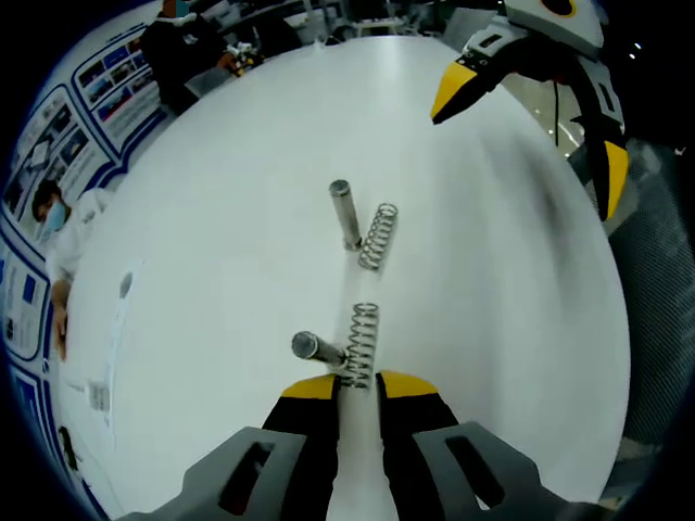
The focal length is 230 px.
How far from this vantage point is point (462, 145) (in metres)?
0.210

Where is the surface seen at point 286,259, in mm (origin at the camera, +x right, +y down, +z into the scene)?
(-52, -5, 174)

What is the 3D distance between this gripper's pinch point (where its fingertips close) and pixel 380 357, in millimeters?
20

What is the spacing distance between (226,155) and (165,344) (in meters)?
0.273

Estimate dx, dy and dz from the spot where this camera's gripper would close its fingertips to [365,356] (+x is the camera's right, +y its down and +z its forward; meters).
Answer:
(0.004, -0.004, 0.017)

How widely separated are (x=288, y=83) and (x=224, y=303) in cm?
56.3

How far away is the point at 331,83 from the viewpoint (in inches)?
14.37

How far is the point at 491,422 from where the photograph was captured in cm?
9.8

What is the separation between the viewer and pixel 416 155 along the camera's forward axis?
209 mm

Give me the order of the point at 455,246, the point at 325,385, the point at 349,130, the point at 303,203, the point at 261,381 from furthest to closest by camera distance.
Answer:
the point at 349,130 > the point at 303,203 > the point at 455,246 > the point at 261,381 > the point at 325,385

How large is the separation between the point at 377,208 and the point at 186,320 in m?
0.195

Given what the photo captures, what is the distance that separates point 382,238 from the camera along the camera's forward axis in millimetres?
166

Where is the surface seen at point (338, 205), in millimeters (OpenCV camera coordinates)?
(-9, -35, 129)

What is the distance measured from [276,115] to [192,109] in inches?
29.49

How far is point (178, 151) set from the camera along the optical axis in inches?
14.59

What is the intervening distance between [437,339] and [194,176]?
1.246 feet

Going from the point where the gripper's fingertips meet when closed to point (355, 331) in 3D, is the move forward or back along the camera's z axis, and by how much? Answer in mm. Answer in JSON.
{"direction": "forward", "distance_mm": 25}

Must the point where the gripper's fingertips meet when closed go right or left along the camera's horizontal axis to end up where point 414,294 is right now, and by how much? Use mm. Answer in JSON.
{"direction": "right", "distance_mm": 36}

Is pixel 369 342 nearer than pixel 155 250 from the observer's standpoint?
Yes

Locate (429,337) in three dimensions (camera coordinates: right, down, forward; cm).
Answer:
(4.7, 4.4, 13.2)

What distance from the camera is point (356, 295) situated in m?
0.152

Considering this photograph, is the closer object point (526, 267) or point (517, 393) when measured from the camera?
point (517, 393)

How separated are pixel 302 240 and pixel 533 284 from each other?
0.601ft

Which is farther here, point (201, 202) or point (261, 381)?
point (201, 202)

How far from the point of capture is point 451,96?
0.100 meters

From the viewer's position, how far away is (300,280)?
164 millimetres

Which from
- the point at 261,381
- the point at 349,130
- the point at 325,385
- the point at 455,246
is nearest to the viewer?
the point at 325,385
